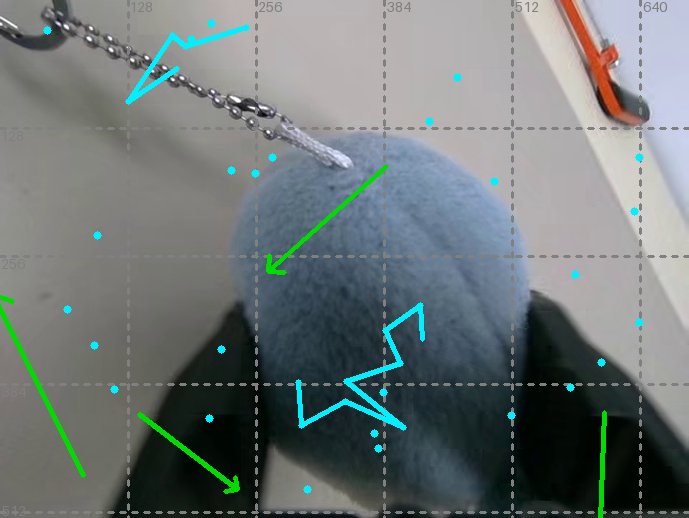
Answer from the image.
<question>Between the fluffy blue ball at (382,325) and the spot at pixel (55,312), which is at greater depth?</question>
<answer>The spot at pixel (55,312).</answer>
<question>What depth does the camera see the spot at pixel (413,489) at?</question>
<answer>68 mm.</answer>
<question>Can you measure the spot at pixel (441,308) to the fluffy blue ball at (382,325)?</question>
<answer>10 mm.</answer>
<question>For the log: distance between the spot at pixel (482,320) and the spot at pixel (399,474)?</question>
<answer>28 mm.</answer>
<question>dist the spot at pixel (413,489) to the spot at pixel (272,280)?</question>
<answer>41 mm.</answer>
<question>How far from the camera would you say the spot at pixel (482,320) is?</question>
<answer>70 mm.</answer>
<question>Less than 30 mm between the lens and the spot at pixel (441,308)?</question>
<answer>Nope.</answer>
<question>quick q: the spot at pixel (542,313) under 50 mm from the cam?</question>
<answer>Nope.</answer>
